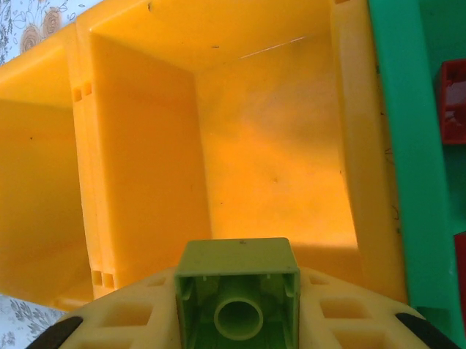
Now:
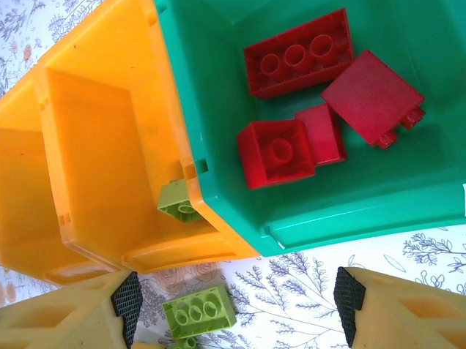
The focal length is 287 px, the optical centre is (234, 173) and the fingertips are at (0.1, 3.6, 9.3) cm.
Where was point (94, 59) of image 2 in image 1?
[168, 27]
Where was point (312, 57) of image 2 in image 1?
out of view
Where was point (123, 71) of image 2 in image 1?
[200, 49]
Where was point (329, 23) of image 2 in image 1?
out of view
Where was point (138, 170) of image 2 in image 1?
[198, 192]
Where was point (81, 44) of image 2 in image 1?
[161, 3]
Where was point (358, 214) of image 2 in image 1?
out of view
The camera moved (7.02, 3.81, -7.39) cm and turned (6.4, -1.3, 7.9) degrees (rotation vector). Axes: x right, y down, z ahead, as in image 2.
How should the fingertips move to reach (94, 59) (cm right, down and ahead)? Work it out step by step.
Same point in image 1: (168, 27)
Lens distortion: small
Without the rotation = (168, 27) rotated by (-6.4, 1.3, -7.9) degrees = (161, 75)
Parallax in x = 161 - 94 = 67 px
Pixels from centre = 161 - 234 = -73 px
Depth = (focal length · move right - pixels from centre · move ahead) / parallax = (287 · 7.02 - (-73) · (-7.39)) / 67 = (2014.74 - 539.47) / 67 = 1475.27 / 67 = 22.0 cm
Right of the camera ≈ -10.8 cm
Down from the camera ≈ -8.8 cm
Offset = (right, down, depth) - fingertips = (-10.8, -8.8, 22.0) - (0.1, 3.6, 9.3) = (-10.9, -12.4, 12.7) cm
If I closed now, would that point be between the fingertips? no
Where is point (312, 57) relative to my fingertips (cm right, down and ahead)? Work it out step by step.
Same point in image 1: out of view, so can't triangulate
Depth ≈ 16.7 cm
Right of the camera = (x - centre x) · depth / focal length = (312 - 234) · 16.7 / 287 = 4.5 cm
Down from the camera = (y - centre y) · depth / focal length = (57 - 173) · 16.7 / 287 = -6.7 cm
Offset = (right, down, depth) - fingertips = (4.5, -6.7, 16.7) - (0.1, 3.6, 9.3) = (4.4, -10.3, 7.4) cm
If I closed now, would that point be between the fingertips? no
